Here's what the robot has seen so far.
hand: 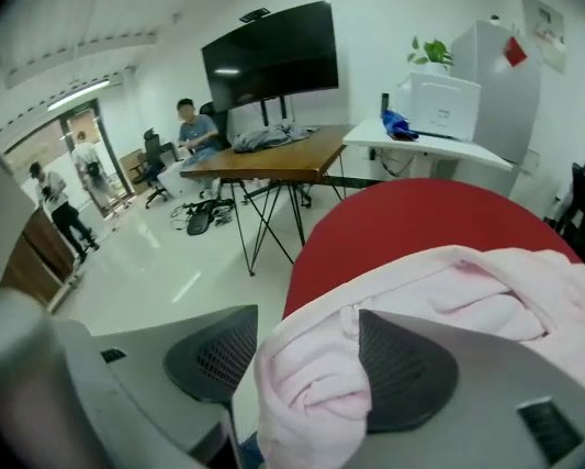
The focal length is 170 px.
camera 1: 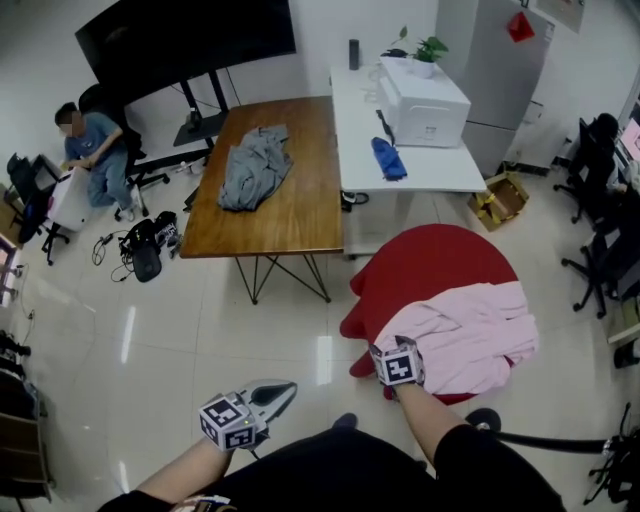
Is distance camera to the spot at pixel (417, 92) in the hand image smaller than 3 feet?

yes

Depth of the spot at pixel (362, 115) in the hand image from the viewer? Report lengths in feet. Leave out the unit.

4.0

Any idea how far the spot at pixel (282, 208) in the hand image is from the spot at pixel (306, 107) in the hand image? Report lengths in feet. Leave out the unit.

3.4

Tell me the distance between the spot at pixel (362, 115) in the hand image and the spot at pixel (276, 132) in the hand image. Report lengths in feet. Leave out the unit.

3.7

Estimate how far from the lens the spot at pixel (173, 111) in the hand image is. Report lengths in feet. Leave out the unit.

6.7

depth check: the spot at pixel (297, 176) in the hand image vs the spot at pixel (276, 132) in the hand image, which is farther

spot at pixel (276, 132) in the hand image

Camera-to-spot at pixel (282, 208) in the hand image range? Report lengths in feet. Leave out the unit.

5.4

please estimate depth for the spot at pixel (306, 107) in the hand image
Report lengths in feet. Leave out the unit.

4.5

